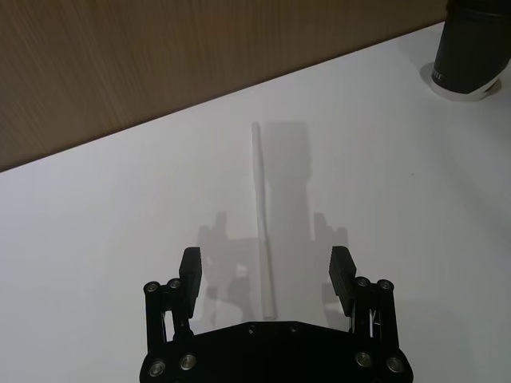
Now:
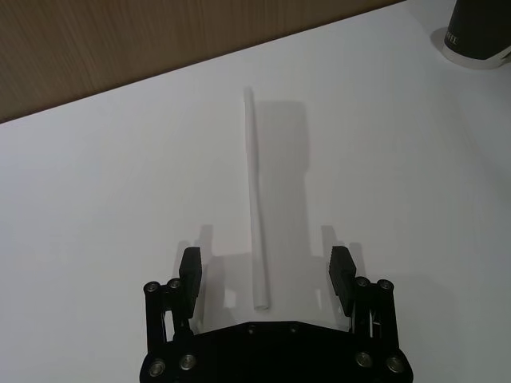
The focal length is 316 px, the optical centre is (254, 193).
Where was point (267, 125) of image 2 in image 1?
[273, 157]
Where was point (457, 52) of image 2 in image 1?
[443, 87]
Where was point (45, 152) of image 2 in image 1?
[78, 183]
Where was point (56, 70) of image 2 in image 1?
[88, 112]
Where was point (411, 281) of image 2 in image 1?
[399, 294]
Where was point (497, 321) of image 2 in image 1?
[474, 328]
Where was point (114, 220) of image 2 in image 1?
[141, 243]
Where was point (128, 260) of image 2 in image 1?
[154, 278]
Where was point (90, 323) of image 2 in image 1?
[124, 332]
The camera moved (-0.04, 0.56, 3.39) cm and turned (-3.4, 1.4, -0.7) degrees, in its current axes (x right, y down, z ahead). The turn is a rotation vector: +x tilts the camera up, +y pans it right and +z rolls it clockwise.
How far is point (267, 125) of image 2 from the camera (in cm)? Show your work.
In image 1: (273, 157)
Lens distortion: small
Corrected for the turn = (273, 157) rotated by (3.4, -1.4, 0.7) degrees = (266, 138)
Shift in y = 138 − 125 = 13 px
Pixels from centre = 138 − 193 = -55 px
Depth = (focal length × move down − pixels from centre × move ahead) ÷ shift = (316 × 0.56 − (-55) × 3.39) ÷ 13 = (176.96 − (-186.45)) ÷ 13 = 363.41 ÷ 13 = 28.0 cm
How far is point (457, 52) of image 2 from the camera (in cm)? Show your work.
In image 1: (443, 87)
Lens distortion: small
Corrected for the turn = (443, 87) rotated by (3.4, -1.4, 0.7) degrees = (438, 70)
Shift in x = 438 − 457 = -19 px
Pixels from centre = 438 − 254 = 184 px
Depth = (focal length × move right − pixels from centre × move ahead) ÷ shift = (316 × (-0.04) − 184 × 3.39) ÷ (-19) = (-12.64 − 623.76) ÷ (-19) = -636.4 ÷ (-19) = 33.5 cm
